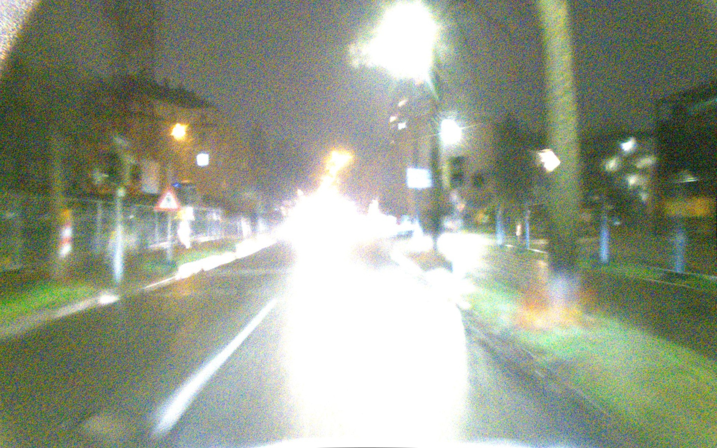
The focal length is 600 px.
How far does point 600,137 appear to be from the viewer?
25.4 feet

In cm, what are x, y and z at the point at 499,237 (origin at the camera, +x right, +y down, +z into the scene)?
(580, 70, 2599)

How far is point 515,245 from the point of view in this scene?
23.9 metres

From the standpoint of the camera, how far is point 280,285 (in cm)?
1359

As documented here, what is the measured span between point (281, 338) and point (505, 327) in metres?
2.96

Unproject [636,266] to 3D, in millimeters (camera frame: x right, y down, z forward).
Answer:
(6180, 984, 13683)

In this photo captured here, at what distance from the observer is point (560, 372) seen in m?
5.98

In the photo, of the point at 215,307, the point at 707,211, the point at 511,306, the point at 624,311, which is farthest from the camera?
the point at 707,211

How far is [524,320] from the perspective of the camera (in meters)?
7.89

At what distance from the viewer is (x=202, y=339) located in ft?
25.2

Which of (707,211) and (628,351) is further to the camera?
(707,211)

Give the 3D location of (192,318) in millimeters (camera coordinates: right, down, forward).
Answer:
(-2666, 1447, 9357)

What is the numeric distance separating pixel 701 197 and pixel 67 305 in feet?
38.6

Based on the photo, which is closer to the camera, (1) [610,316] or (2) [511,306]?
(1) [610,316]

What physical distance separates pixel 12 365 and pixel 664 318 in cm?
797

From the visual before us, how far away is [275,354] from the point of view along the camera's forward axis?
6.81m

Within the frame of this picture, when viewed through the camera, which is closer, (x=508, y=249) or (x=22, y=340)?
(x=22, y=340)

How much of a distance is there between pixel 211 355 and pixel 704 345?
17.4ft

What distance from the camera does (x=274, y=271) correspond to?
17.2 metres

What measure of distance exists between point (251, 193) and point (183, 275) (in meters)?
19.9

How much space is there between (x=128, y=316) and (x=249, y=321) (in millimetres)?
2312

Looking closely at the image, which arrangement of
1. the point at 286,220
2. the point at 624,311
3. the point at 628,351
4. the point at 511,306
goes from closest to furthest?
the point at 628,351, the point at 624,311, the point at 511,306, the point at 286,220

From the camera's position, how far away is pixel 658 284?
36.6ft
